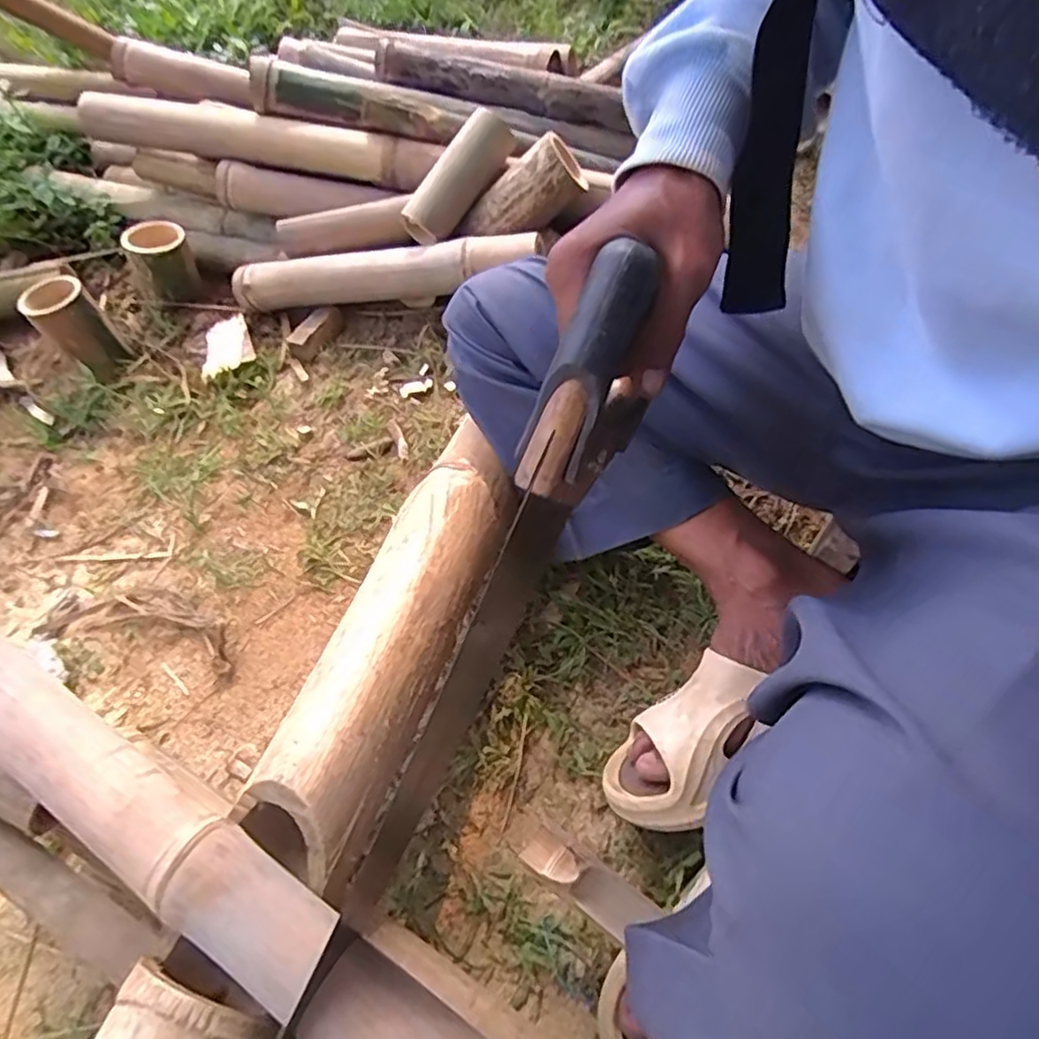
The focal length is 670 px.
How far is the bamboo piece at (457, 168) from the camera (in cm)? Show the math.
Endpoints: (503, 120), (411, 236)
True size ≈ 19.3 cm
Size in pixels = √((503 - 411)² + (236 - 120)²) = 148 px
Depth = focal length × true size / size in pixels = 670 × 19.3 / 148 = 87.4 cm
